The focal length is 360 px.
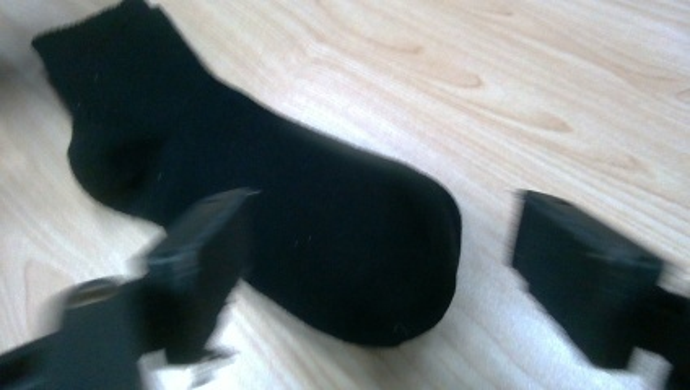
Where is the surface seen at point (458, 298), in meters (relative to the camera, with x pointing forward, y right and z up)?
(0.144, 0.046, -0.042)

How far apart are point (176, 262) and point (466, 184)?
0.452 ft

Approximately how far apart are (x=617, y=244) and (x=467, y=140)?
11.9 centimetres

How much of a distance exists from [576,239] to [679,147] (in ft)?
0.506

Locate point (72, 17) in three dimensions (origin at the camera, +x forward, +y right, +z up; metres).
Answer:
(0.249, -0.193, 0.126)

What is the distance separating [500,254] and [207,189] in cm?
13.4

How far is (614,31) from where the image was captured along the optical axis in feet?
0.689

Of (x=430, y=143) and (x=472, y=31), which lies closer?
(x=430, y=143)

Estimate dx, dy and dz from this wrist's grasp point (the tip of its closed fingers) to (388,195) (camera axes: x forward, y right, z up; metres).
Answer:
(0.043, 0.010, 0.006)

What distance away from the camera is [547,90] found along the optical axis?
19.2 cm

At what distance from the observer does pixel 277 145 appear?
6.74 inches

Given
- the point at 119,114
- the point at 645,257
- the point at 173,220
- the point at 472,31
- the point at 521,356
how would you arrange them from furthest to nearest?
the point at 472,31
the point at 119,114
the point at 173,220
the point at 521,356
the point at 645,257

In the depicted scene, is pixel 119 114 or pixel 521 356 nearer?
pixel 521 356

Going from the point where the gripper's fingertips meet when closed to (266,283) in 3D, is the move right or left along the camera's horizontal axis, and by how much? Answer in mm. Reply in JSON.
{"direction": "left", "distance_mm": 41}

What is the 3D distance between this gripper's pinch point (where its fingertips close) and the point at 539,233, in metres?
0.047

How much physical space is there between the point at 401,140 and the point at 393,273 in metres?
0.073

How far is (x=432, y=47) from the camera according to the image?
213 millimetres

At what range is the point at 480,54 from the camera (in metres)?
0.207

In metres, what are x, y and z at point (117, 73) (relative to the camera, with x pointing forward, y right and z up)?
(0.197, -0.127, 0.068)

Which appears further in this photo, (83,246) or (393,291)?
(83,246)

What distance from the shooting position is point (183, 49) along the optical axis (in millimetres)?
205

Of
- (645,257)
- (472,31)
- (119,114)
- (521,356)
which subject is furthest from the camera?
(472,31)

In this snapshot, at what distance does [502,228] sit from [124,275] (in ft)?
0.557

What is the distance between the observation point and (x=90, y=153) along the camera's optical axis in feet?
0.553

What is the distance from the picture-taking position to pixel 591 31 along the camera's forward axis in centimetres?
21.1

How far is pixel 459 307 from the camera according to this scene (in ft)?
0.466

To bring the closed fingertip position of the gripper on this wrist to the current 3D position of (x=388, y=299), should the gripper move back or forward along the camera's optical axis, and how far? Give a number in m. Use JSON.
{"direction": "forward", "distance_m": 0.024}
